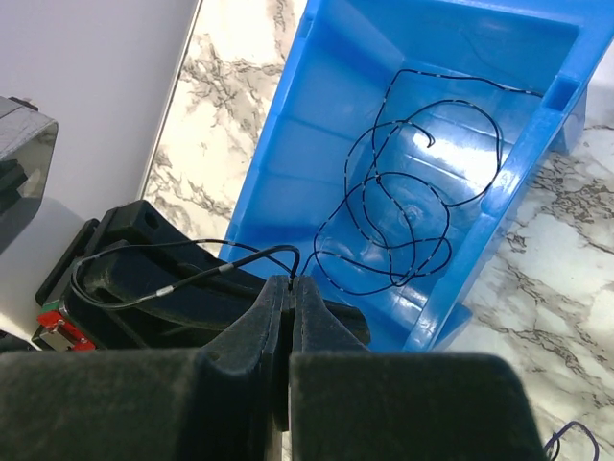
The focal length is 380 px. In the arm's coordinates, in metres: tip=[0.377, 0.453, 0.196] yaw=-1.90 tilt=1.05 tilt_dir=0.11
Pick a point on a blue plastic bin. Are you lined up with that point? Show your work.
Blue plastic bin: pixel (542, 47)
Spot straight below the gripper: (433, 263)
Offset right in the picture: about 0.081 m
Offset up in the picture: about 0.107 m
Picture right, in the arm's axes = (cos(yaw), sin(yaw)) = (cos(-1.90), sin(-1.90)) = (-0.323, -0.946)
Picture up, in the arm's axes = (-sin(yaw), cos(yaw)) = (0.946, -0.323)
Move = offset right * picture right + offset up * picture up = 0.081 * (-0.323, -0.946) + 0.107 * (0.946, -0.323) = (0.075, -0.111) m
New position = tip + move = (0.377, 0.453) + (0.075, -0.111) = (0.452, 0.342) m
Length of the move = sqrt(0.075^2 + (-0.111)^2) = 0.134 m
Lined up (within 0.02 m)? 0.134 >= 0.02, so no
